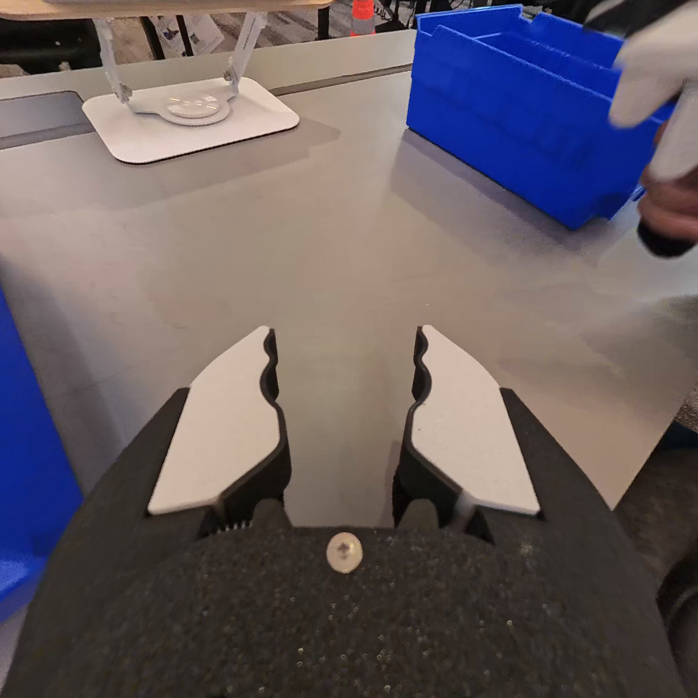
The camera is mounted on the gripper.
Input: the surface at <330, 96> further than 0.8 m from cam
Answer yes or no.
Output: No.
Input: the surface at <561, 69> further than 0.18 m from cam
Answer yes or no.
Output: Yes.
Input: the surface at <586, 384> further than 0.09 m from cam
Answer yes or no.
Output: Yes.
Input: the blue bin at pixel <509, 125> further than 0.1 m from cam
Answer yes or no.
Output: Yes.
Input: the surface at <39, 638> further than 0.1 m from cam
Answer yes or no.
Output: No.
